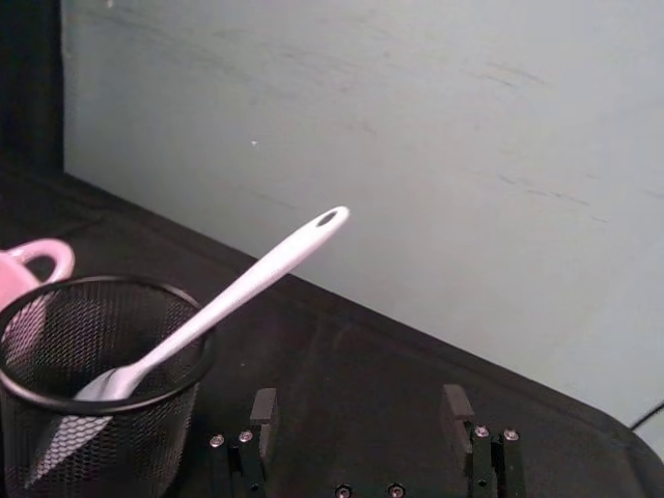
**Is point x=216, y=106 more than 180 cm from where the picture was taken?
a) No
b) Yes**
a)

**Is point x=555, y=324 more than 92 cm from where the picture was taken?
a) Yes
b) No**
b)

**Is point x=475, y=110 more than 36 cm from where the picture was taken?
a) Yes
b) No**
a)

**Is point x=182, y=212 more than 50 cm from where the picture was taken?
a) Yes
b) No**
a)

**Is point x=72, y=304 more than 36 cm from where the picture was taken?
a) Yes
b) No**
b)

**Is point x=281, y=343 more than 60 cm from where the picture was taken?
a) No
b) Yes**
a)

